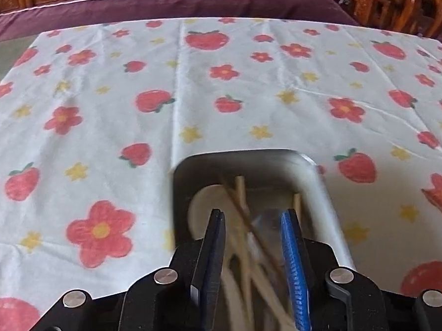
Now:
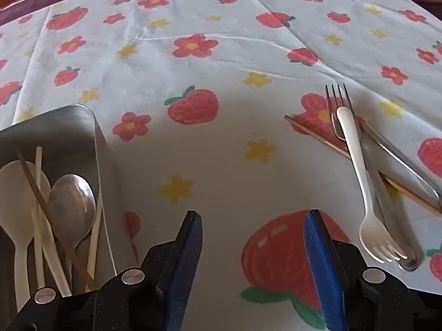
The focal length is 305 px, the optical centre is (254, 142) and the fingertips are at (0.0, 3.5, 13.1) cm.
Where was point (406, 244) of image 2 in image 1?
out of view
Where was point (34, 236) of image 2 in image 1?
[240, 261]
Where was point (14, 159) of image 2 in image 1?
[216, 182]
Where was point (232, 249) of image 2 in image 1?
[396, 281]
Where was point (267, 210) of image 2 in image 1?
[416, 257]
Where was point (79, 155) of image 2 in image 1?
[264, 188]
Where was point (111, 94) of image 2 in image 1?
[284, 136]
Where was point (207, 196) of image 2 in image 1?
[379, 242]
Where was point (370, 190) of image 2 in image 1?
out of view
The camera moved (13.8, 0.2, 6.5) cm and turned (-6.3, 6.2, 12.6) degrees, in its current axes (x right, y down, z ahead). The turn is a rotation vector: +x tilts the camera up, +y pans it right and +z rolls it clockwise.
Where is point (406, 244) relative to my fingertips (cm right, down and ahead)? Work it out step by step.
In image 1: out of view, so can't triangulate
Depth ≈ 19.5 cm
Right of the camera ≈ 11.1 cm
Down from the camera ≈ 7.4 cm
Offset = (right, down, depth) − fingertips = (11.1, 7.4, 19.5) − (0.0, 3.5, 13.1) = (11.1, 3.9, 6.4) cm
If I closed now, would that point be between the fingertips? no
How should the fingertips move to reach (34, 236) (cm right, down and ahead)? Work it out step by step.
In image 1: (240, 261)
Lens distortion: too large to triangulate
Depth ≈ 16.9 cm
Right of the camera ≈ -15.7 cm
Down from the camera ≈ 6.7 cm
Offset = (right, down, depth) − fingertips = (-15.7, 6.7, 16.9) − (0.0, 3.5, 13.1) = (-15.7, 3.2, 3.8) cm
If I closed now, would that point be between the fingertips? no
